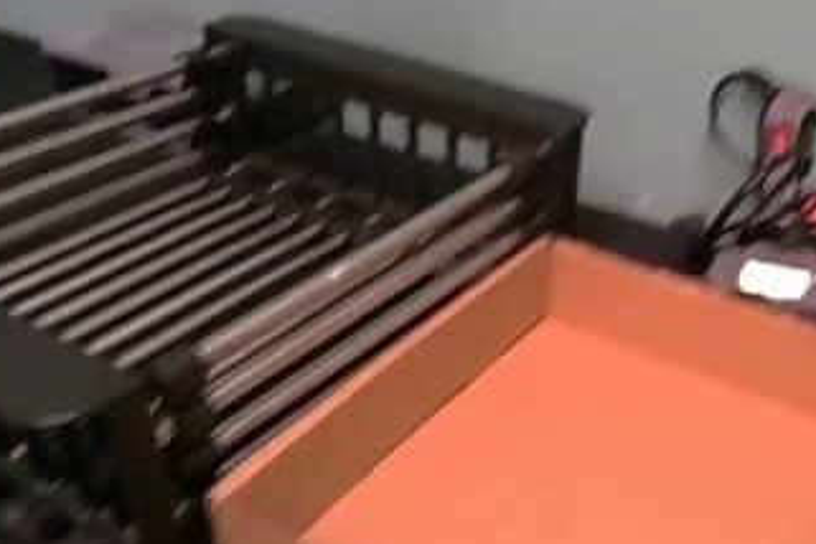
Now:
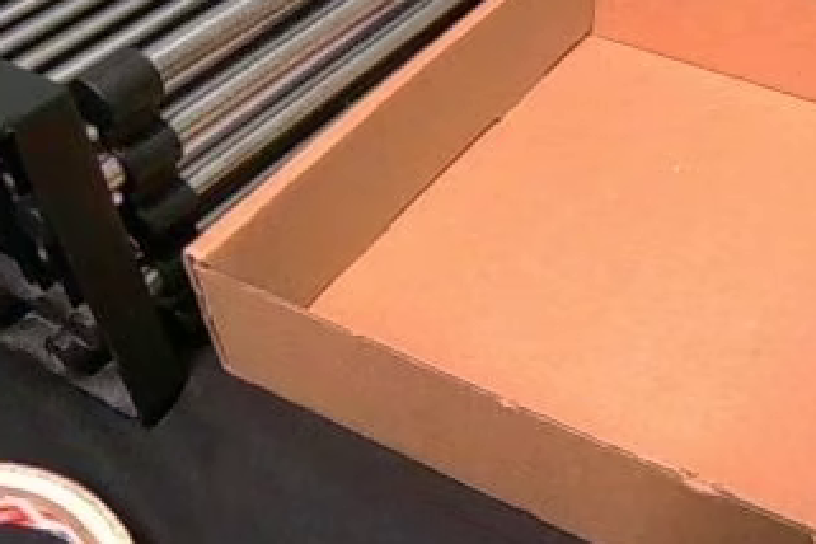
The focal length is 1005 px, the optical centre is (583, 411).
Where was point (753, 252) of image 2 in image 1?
[660, 505]
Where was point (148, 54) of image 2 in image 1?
[202, 348]
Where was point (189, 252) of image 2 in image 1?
[210, 495]
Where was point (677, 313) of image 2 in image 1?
out of view
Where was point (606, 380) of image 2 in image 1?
out of view
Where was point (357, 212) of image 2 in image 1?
[343, 460]
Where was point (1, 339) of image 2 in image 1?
out of view
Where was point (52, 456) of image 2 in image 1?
out of view
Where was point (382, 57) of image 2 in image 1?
[374, 342]
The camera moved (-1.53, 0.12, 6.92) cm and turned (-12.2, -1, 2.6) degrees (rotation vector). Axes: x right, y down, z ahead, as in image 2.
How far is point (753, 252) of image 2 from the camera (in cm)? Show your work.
Match in image 1: (660, 505)
Lens distortion: small
Corrected for the turn = (660, 505) rotated by (12.2, 1, -2.6) degrees = (677, 286)
Shift in x = 677 - 753 = -76 px
Pixels from centre = 677 - 583 = 94 px
Depth = (focal length × move right - pixels from centre × move ahead) / shift = (1005 × (-1.53) - 94 × 6.92) / (-76) = (-1537.65 - 650.48) / (-76) = -2188.13 / (-76) = 28.8 cm
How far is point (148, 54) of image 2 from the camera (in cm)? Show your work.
Match in image 1: (202, 348)
Lens distortion: small
Corrected for the turn = (202, 348) rotated by (12.2, 1, -2.6) degrees = (202, 146)
Shift in y = 146 - 54 = 92 px
Pixels from centre = 146 - 411 = -265 px
Depth = (focal length × move down - pixels from centre × move ahead) / shift = (1005 × 0.12 - (-265) × 6.92) / 92 = (120.6 - (-1833.8)) / 92 = 1954.4 / 92 = 21.2 cm
